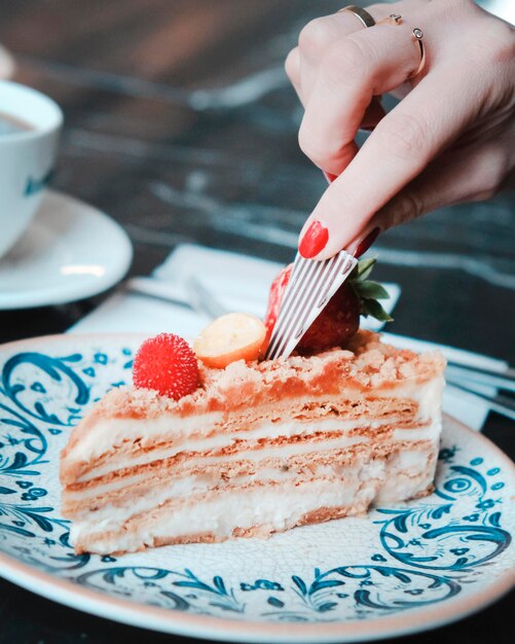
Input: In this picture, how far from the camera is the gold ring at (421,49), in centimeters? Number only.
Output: 43.6
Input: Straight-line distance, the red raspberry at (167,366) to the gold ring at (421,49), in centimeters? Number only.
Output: 13.6
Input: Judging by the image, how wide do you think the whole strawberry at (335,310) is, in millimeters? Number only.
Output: 34
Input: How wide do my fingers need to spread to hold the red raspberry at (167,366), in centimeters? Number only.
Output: 2.3
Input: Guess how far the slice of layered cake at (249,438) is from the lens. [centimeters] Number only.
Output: 43.9
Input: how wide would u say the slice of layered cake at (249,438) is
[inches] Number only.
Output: 2.9
